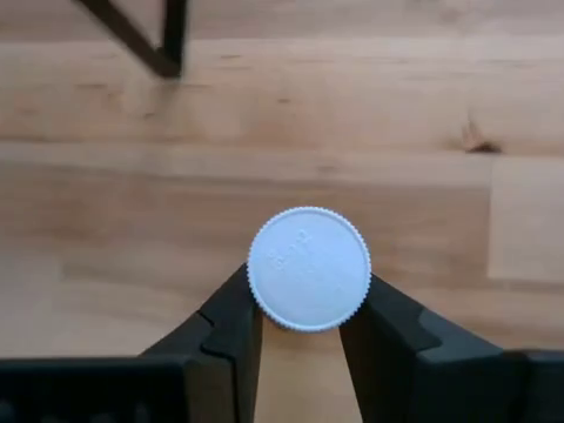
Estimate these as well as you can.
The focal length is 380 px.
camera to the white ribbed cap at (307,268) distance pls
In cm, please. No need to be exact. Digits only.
8
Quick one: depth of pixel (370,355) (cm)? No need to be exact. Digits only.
8
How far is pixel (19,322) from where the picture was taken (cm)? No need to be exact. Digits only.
16
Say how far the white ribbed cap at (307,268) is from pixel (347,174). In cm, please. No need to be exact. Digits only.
8
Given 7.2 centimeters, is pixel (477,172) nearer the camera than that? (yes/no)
no
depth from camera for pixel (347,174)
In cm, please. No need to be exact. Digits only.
15
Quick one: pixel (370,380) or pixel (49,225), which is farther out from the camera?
pixel (49,225)
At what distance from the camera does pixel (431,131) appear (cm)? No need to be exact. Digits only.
15
